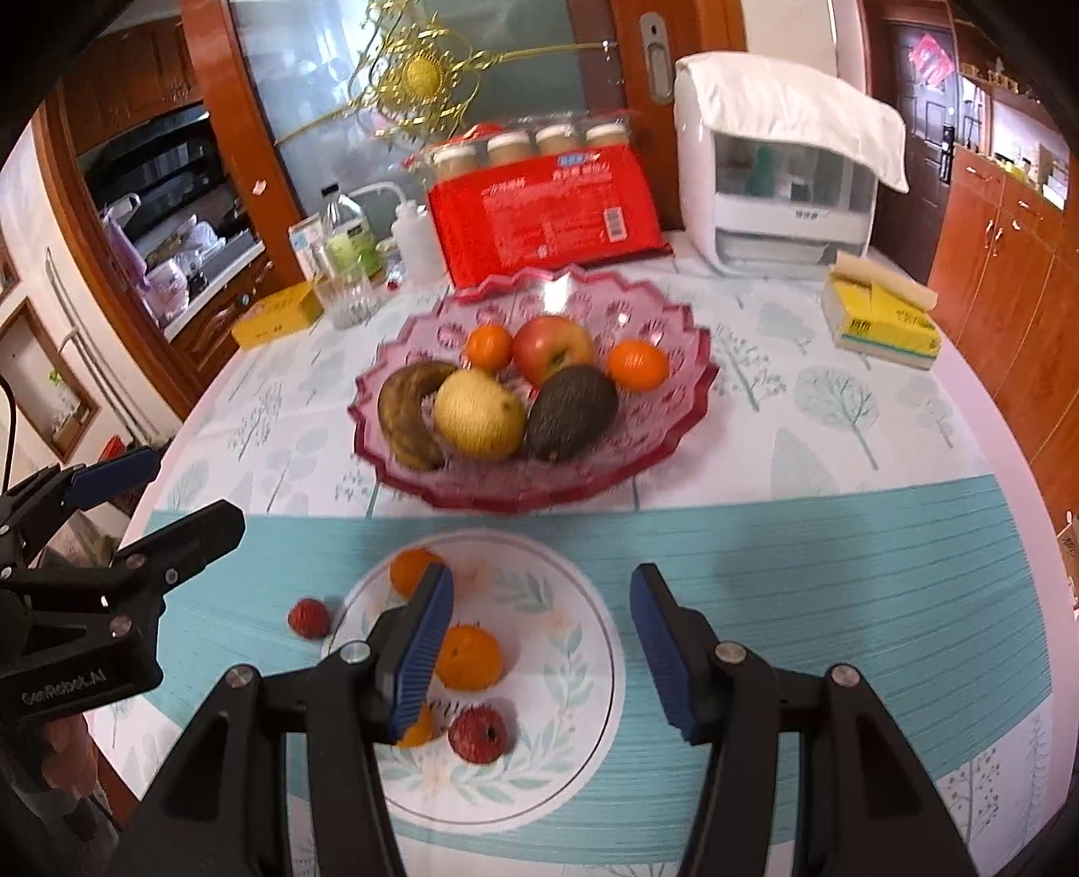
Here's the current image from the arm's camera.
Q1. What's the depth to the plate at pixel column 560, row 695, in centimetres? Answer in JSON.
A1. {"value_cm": 20.9}

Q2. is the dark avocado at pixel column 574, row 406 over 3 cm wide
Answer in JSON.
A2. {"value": true}

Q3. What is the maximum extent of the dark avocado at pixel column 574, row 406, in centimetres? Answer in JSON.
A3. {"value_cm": 7.8}

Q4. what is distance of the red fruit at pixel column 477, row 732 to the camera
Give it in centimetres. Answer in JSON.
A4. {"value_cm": 17.9}

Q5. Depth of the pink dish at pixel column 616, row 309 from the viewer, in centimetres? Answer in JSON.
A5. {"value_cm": 35.1}

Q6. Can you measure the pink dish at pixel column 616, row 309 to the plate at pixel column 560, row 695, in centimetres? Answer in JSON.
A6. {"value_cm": 31.3}

